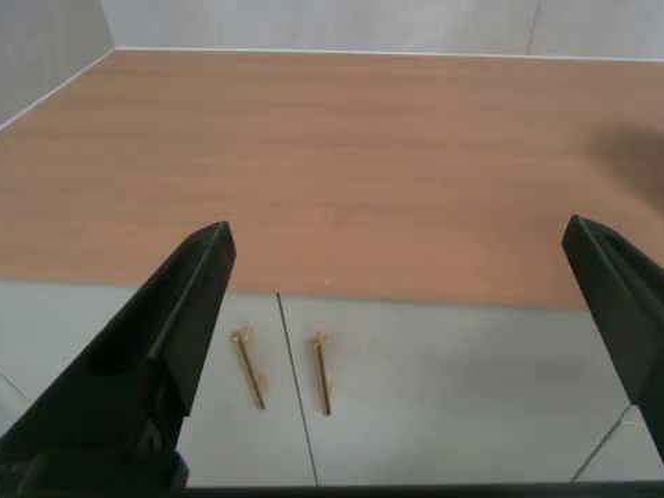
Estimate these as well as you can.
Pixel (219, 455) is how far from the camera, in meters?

0.764 meters, roughly.

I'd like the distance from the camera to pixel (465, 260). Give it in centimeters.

I'd say 41.5 centimeters.

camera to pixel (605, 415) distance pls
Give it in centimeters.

Maybe 54.7 centimeters.

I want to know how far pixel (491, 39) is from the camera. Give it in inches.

About 31.8 inches from the camera.

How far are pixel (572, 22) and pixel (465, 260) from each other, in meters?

Approximately 0.624 meters.

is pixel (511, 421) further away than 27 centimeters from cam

yes

